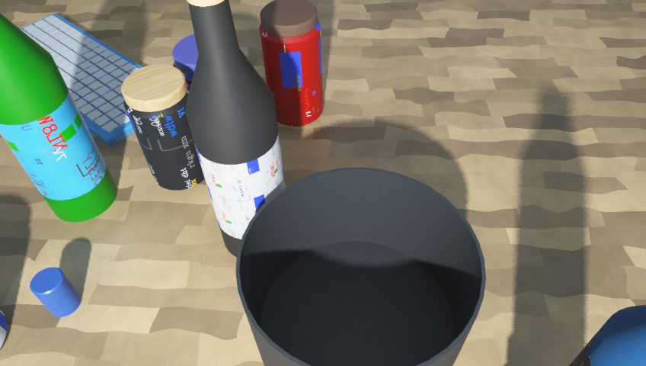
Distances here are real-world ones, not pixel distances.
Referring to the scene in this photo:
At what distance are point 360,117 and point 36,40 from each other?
1.809 ft

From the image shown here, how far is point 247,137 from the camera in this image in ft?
1.36

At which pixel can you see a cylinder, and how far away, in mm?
[55,292], 478 mm

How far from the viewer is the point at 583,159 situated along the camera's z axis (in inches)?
24.90

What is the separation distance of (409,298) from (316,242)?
0.371 ft

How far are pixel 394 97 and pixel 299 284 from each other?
33.2 centimetres

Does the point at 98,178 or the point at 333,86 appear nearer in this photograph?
the point at 98,178

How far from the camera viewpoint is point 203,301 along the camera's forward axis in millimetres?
515

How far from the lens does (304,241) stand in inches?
20.84

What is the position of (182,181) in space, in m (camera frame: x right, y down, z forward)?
(-0.167, -0.002, 0.599)

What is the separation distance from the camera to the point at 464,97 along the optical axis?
2.365ft

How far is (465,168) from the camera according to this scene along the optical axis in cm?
62.8

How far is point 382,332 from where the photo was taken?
483mm

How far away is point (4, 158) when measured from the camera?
2.176 feet

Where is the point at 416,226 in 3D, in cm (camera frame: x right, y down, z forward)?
(9.2, 4.3, 50.0)

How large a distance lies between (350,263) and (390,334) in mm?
88

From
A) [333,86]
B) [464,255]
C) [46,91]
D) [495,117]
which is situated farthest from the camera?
[333,86]

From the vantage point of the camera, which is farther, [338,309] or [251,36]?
[251,36]
